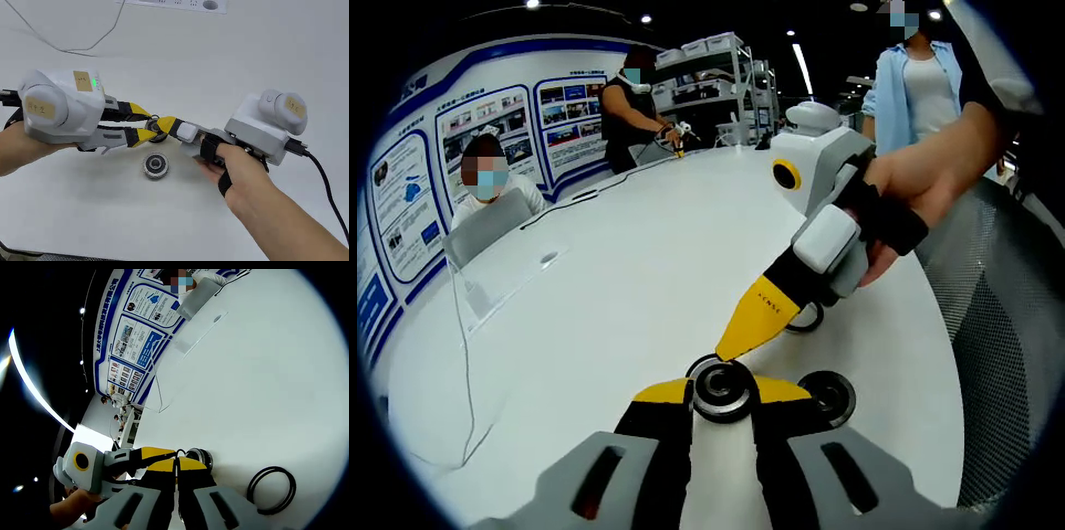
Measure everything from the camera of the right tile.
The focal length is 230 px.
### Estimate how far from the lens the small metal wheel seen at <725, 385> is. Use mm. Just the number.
133

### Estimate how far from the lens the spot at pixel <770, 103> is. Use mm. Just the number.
2751

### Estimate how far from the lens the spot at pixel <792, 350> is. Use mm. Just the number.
171

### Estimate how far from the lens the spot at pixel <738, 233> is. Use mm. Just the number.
344

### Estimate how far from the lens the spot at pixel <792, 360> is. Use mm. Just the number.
164

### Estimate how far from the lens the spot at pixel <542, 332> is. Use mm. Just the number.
207

